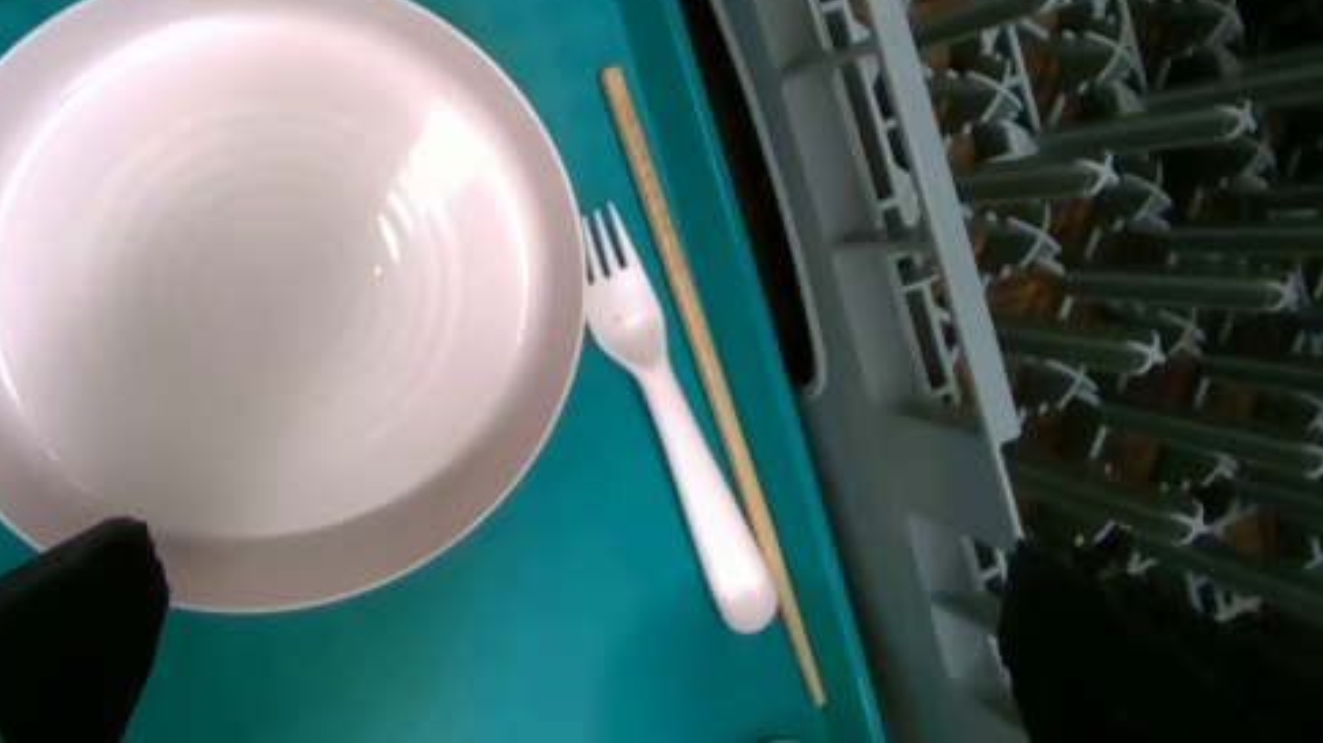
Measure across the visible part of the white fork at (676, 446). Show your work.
Actual size ≈ 15.6 cm
Opposite edges: (584, 219), (753, 632)
Size in the image = √((753 − 584)² + (632 − 219)²) = 446 px
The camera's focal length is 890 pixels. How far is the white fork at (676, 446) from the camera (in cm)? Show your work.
Depth = focal length × actual size ÷ size in the image = 890 × 15.6 ÷ 446 = 31.1 cm
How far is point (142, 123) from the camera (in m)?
0.256
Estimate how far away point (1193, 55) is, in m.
0.335
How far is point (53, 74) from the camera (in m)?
0.242
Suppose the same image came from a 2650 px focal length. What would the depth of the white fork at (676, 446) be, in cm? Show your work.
Depth = focal length × actual size ÷ size in the image = 2650 × 15.6 ÷ 446 = 92.7 cm
